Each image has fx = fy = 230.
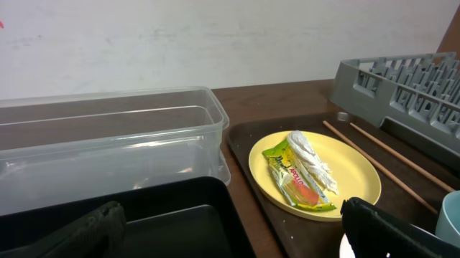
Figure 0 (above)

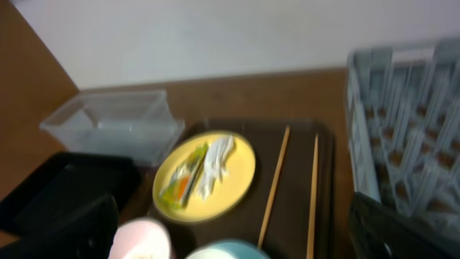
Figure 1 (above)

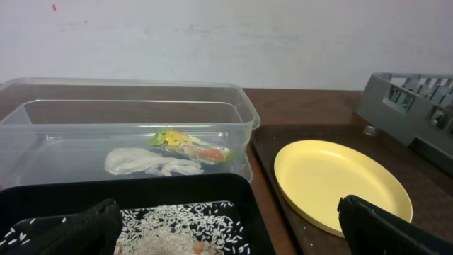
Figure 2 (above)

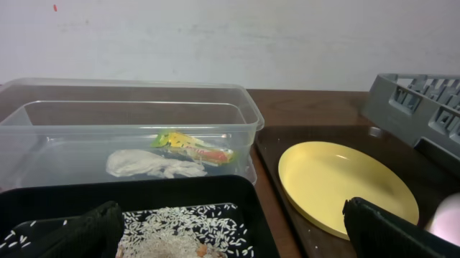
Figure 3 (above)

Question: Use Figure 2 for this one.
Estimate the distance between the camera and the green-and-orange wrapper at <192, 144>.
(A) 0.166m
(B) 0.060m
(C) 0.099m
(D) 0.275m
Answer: D

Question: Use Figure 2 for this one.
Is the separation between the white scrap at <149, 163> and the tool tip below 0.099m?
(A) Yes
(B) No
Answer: B

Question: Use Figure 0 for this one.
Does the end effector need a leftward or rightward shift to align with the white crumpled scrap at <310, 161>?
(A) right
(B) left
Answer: A

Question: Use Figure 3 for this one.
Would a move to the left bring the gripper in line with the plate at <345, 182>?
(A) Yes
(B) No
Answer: B

